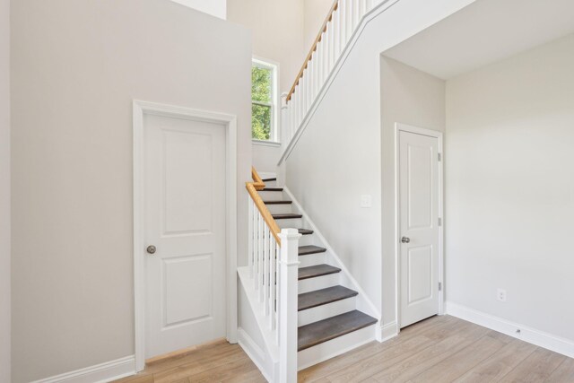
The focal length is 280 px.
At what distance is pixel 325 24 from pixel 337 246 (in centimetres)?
265

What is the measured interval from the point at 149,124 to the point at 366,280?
7.99ft

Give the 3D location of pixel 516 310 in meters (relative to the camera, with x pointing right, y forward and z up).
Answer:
(2.20, 2.67, -1.14)

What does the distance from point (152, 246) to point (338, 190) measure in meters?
1.92

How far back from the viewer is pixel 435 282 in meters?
3.12

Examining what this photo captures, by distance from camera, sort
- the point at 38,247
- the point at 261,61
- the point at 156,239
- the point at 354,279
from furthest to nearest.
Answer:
the point at 261,61
the point at 354,279
the point at 156,239
the point at 38,247

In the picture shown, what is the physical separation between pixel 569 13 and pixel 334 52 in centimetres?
191

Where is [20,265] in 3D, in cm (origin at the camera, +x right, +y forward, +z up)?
(-171, 178, -47)

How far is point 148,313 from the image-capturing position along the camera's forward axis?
2246 mm

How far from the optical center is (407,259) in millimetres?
2863

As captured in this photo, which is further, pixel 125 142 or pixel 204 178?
pixel 204 178

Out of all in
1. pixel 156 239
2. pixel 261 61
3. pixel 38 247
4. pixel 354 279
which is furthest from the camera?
pixel 261 61

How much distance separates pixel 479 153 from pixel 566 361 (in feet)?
6.31

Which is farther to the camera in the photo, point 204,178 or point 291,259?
point 204,178

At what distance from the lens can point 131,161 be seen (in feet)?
6.97

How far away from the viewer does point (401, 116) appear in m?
2.81

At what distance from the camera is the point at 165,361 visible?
7.41ft

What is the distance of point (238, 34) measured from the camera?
2.58 metres

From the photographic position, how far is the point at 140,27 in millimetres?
2146

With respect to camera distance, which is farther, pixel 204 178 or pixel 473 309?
pixel 473 309

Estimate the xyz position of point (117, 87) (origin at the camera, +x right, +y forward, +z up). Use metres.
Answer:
(-1.26, 2.07, 0.78)

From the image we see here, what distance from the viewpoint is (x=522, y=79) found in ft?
8.68

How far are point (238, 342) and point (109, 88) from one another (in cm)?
235
